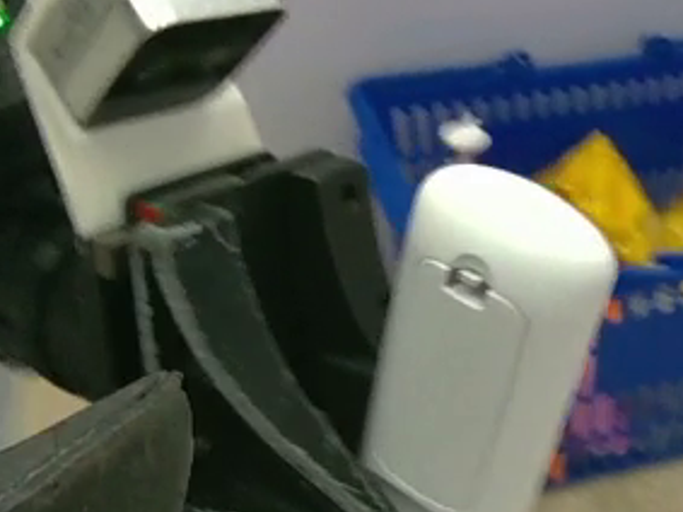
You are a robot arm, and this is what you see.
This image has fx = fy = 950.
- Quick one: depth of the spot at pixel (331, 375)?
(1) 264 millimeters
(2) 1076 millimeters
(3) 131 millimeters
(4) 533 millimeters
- (1)
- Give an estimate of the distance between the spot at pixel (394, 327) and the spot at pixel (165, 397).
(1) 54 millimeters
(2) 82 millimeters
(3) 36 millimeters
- (2)
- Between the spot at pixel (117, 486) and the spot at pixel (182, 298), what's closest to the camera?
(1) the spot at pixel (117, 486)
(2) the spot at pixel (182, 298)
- (1)
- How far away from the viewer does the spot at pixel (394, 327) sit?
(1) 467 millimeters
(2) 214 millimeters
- (2)
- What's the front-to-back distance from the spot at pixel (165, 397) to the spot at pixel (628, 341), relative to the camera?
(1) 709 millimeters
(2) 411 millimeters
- (2)
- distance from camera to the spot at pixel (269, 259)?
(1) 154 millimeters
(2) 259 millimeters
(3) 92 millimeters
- (2)
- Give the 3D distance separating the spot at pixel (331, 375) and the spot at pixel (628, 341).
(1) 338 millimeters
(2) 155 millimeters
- (1)
